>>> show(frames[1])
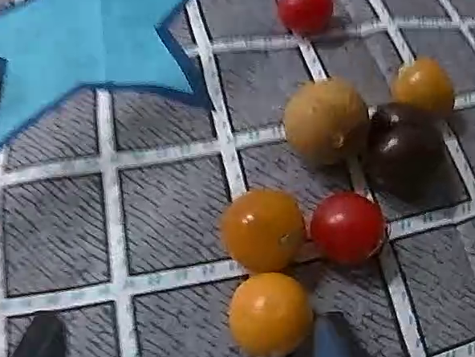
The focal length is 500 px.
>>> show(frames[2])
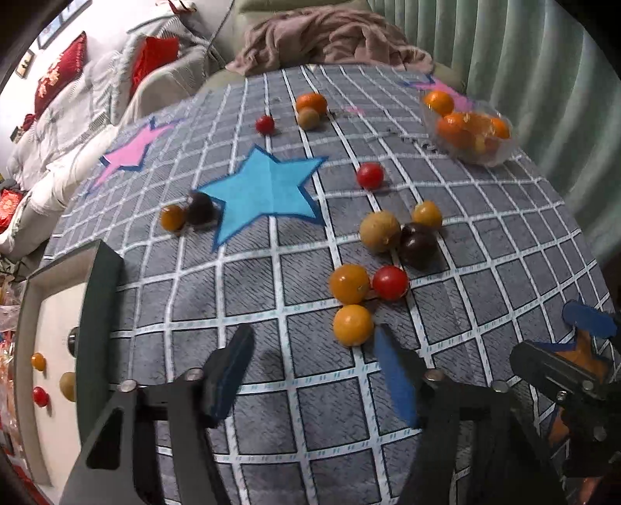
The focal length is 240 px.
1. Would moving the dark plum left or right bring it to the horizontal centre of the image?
left
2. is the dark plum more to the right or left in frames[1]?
right
